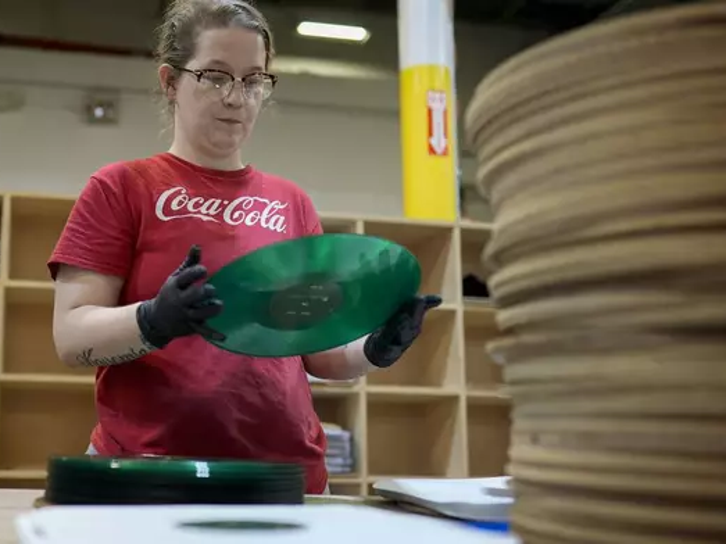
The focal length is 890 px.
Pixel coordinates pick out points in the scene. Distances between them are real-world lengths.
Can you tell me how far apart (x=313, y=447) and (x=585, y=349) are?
89 cm

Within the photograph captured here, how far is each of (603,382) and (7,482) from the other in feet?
10.3

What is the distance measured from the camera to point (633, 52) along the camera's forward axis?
445mm

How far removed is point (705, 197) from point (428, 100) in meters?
3.08

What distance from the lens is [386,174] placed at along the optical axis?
4.68m

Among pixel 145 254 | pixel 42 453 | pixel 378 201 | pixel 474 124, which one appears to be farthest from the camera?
pixel 378 201

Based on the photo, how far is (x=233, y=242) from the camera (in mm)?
1292

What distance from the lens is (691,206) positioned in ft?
1.37

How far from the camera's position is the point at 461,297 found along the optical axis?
11.8ft

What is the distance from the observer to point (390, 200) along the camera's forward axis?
4669 mm

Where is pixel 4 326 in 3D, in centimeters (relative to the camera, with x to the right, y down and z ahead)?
(-133, 20, 331)

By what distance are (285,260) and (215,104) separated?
0.65 m

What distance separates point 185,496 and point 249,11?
35.9 inches

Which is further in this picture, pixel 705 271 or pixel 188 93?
pixel 188 93

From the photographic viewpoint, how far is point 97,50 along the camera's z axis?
4253mm

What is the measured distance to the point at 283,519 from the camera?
62 cm

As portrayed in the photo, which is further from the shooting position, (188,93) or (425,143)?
(425,143)

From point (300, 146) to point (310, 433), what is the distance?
11.0 ft

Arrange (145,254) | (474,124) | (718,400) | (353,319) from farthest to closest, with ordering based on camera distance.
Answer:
(145,254) > (353,319) > (474,124) > (718,400)

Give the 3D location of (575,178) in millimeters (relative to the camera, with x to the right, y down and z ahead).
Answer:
(110, -49, 463)

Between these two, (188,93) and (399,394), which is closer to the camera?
(188,93)

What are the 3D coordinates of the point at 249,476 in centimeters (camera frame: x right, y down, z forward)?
(-10, 18, 76)

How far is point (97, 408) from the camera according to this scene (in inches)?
50.6
